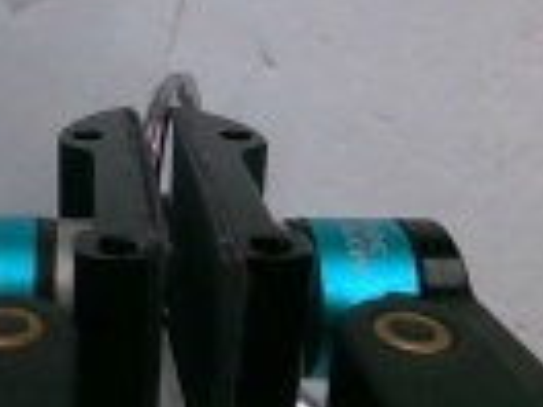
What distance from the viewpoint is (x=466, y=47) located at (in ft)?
0.441

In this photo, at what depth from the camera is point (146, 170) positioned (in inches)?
3.55

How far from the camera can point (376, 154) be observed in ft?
0.429

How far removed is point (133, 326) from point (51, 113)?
0.055 meters

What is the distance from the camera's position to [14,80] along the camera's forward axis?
122 mm

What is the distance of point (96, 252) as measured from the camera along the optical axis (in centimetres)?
7.5

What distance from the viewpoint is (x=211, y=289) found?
0.080 meters

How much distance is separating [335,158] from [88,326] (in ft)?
0.202

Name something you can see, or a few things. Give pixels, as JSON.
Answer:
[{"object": "thin metal ring", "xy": [178, 92]}]

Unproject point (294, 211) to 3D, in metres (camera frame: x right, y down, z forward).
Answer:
(0.002, 0.001, 0.128)

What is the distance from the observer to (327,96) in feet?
0.427

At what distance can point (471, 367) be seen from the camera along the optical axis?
0.234 feet

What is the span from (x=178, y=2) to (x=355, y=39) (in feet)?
0.084

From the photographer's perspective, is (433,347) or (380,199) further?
(380,199)

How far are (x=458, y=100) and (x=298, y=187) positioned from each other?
0.026 m

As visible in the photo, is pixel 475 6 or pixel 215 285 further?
pixel 475 6

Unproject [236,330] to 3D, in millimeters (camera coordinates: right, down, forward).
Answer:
(-3, 11, 77)
